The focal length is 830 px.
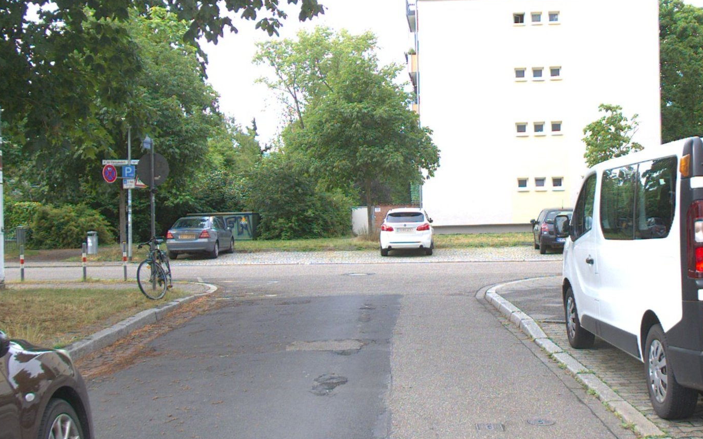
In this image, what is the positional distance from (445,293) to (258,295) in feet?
12.3

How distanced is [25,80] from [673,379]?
9.80 m

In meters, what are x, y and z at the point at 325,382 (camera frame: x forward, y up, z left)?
(7.69, -1.43, 0.23)

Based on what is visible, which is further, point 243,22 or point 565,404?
point 243,22

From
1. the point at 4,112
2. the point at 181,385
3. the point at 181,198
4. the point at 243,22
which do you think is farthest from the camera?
the point at 181,198

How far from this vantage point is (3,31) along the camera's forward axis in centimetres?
1127

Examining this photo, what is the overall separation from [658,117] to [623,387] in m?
38.1

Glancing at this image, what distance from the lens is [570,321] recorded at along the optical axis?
9.40 metres

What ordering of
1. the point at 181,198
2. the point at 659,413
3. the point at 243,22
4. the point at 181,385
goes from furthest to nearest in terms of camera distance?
the point at 181,198 → the point at 243,22 → the point at 181,385 → the point at 659,413

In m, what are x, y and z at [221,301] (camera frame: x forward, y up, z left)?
(15.81, -1.47, 2.43)

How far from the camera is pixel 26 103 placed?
489 inches

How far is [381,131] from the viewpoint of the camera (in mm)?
33067

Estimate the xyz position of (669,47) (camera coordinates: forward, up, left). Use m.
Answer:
(49.36, 9.99, -19.35)

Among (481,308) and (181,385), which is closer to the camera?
(181,385)

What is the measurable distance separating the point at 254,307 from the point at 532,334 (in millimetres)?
5743

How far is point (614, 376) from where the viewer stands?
25.3 feet

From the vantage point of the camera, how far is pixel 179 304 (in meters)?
14.7

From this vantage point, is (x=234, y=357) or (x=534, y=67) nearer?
(x=234, y=357)

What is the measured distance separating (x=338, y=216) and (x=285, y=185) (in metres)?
3.37

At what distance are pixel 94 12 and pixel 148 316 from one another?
14.2ft

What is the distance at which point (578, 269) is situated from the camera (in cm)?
864

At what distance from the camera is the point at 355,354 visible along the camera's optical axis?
30.3 feet

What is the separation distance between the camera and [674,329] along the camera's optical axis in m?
5.67
